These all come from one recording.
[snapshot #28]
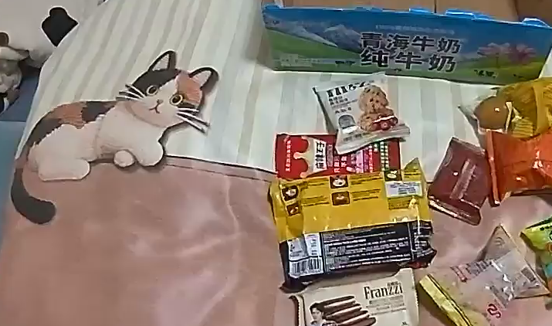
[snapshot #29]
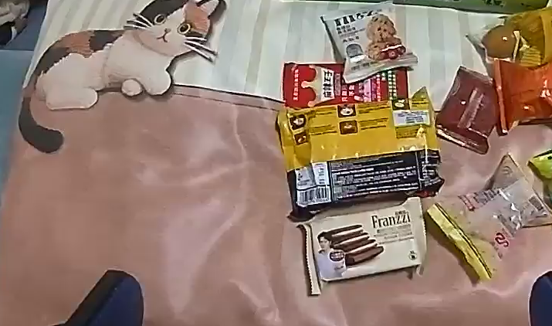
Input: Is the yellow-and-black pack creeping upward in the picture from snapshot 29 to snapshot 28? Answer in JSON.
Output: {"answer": "no"}
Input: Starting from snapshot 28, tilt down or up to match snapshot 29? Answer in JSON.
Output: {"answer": "down"}
